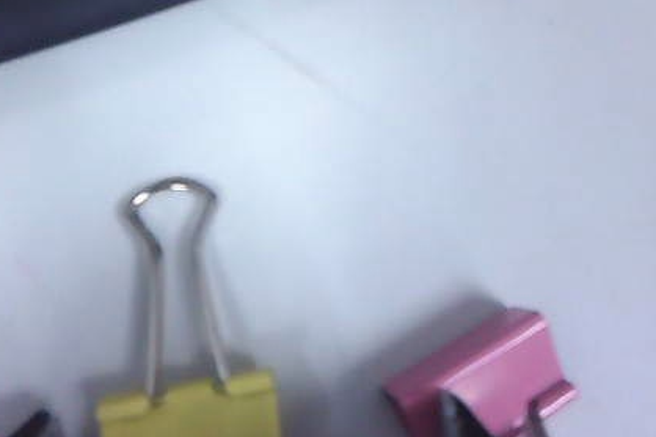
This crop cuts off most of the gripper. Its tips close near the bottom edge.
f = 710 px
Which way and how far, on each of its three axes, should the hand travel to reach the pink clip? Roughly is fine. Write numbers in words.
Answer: four centimetres right, zero centimetres up, one centimetre forward
